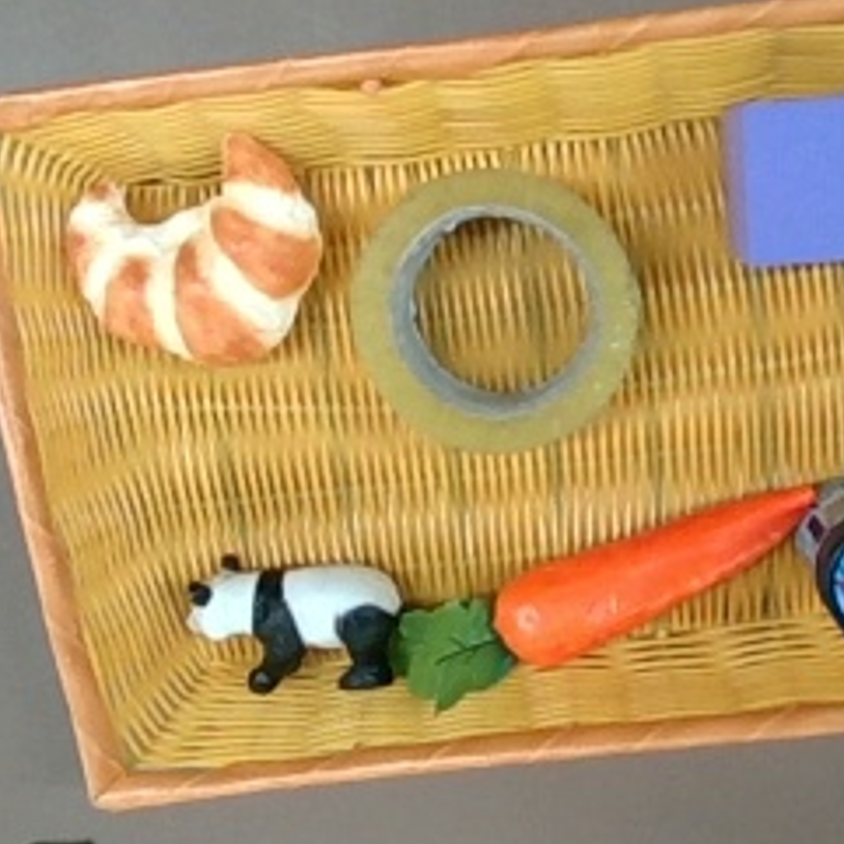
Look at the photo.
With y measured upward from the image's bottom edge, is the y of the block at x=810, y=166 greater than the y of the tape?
yes
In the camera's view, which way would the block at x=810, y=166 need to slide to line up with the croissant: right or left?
left
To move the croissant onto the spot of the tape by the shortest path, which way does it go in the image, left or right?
right
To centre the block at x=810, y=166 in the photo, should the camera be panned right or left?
right
